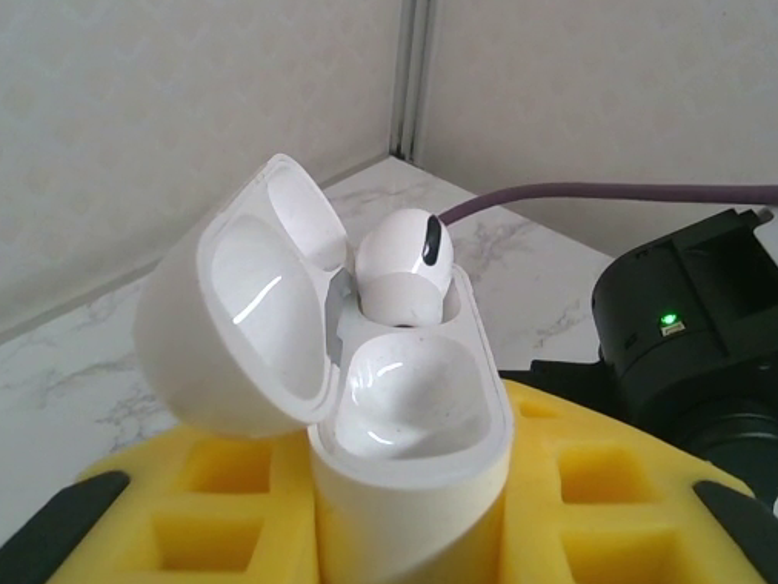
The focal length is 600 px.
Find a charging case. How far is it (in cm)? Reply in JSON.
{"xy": [275, 320], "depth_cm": 6.6}
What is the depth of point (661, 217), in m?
0.736
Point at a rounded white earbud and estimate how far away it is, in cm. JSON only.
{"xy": [405, 258], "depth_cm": 8.9}
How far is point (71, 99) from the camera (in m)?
0.500
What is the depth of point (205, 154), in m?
0.645
